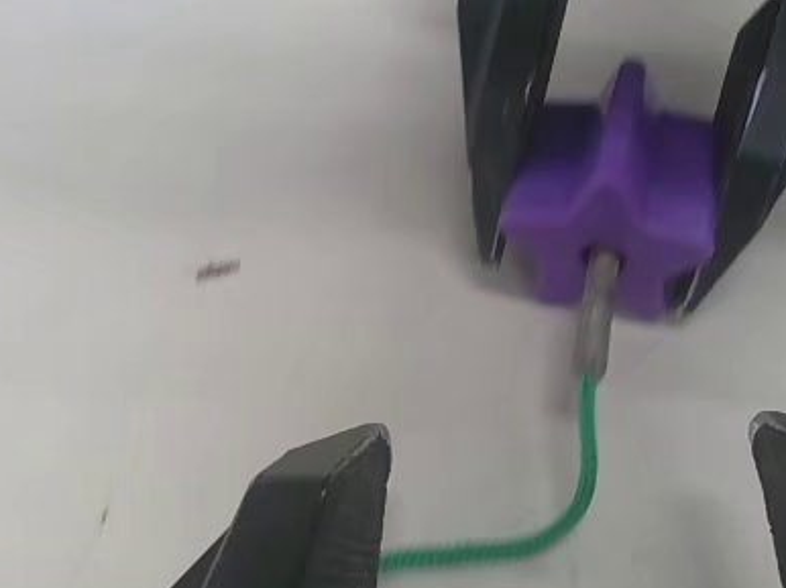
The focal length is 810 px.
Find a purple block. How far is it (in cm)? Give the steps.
Pixel: (620, 180)
Endpoints: (521, 170), (714, 201)
Span in the image = √((714 − 521)² + (201 − 170)²) = 195 px
Actual span ≈ 3.0 cm
Distance = focal length × actual span ÷ span in the image = 810 × 3.0 ÷ 195 = 12.5 cm
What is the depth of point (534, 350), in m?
0.14
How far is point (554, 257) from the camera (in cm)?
12.8
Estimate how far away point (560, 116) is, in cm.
13.4
